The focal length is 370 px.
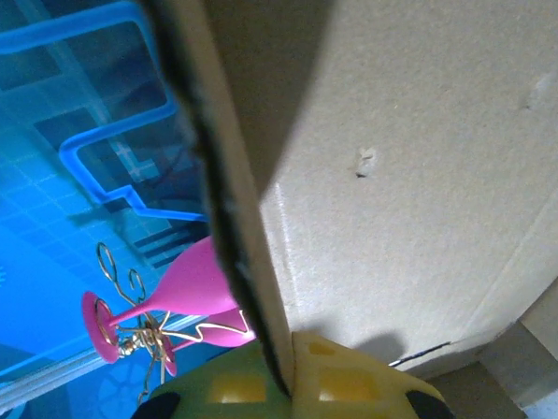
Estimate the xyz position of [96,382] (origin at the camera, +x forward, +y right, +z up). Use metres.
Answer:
(0.792, -0.398, -0.379)

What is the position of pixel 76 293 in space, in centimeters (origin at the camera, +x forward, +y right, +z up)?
(62.7, -34.8, -14.3)

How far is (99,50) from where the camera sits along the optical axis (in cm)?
33.6

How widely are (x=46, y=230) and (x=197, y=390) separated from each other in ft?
1.68

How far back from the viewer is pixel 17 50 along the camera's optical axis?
0.31 metres

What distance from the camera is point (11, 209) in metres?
0.44

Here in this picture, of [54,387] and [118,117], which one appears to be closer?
[118,117]

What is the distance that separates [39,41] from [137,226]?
11.85 inches

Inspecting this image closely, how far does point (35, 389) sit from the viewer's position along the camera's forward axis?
0.77 meters

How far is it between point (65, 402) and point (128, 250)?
442 mm

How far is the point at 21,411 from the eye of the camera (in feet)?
2.52

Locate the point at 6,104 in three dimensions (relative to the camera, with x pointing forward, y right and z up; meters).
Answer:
(0.340, -0.251, 0.097)

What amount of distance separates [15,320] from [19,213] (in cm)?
27.9

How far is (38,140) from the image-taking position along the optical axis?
38.2cm

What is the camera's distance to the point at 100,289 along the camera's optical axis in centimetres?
65.1

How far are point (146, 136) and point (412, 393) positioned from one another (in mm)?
431

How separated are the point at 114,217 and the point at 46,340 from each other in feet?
1.23

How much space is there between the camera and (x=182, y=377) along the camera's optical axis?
6.9 cm

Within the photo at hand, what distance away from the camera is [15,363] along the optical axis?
72.5 cm

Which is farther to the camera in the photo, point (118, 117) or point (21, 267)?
point (21, 267)

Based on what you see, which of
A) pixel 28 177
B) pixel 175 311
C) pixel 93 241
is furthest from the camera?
pixel 93 241

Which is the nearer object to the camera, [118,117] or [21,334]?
[118,117]

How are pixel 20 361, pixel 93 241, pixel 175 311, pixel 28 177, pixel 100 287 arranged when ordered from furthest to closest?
pixel 20 361 → pixel 100 287 → pixel 93 241 → pixel 28 177 → pixel 175 311
